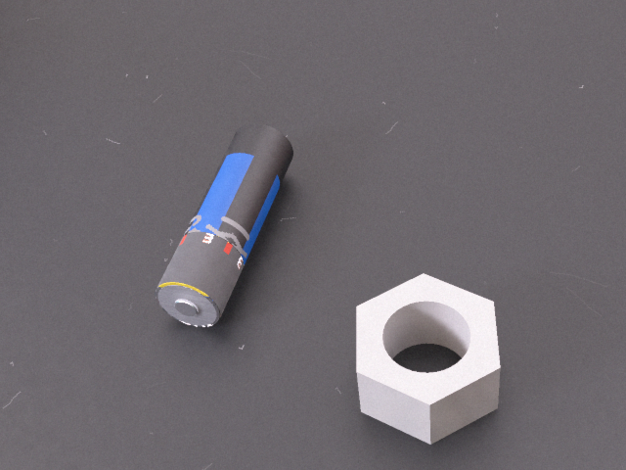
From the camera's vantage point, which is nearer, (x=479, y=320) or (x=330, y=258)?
(x=479, y=320)

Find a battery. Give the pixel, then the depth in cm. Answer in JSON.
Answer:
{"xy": [225, 226], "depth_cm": 34.3}

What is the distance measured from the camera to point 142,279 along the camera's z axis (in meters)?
0.359

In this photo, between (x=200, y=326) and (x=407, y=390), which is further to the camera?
(x=200, y=326)

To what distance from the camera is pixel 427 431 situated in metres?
0.305

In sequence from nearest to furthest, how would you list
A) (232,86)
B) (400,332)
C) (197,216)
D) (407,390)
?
(407,390), (400,332), (197,216), (232,86)

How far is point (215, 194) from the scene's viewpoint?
352 millimetres

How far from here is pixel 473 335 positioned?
12.12 inches

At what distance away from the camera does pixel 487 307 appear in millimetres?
314

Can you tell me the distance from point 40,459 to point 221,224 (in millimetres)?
87

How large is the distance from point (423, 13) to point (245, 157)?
0.115 metres

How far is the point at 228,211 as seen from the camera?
0.347 meters

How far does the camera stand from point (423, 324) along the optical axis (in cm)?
32.5

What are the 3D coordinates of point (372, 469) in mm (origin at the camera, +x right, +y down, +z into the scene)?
(16, 64, 307)

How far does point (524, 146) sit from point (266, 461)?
0.145 m

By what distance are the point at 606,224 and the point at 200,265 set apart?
0.129 metres

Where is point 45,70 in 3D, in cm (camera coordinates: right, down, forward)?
(-10.3, -6.3, 43.2)

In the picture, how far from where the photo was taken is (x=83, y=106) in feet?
1.367
